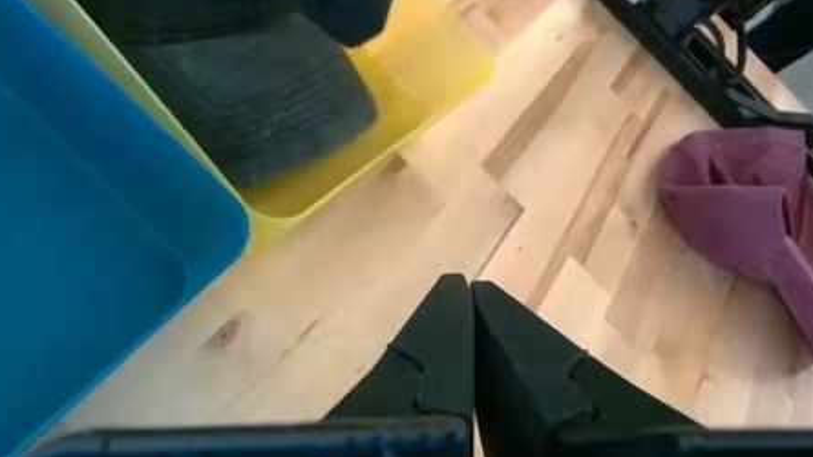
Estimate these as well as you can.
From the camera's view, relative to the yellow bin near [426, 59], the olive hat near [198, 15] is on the left.
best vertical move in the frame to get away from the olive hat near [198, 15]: down
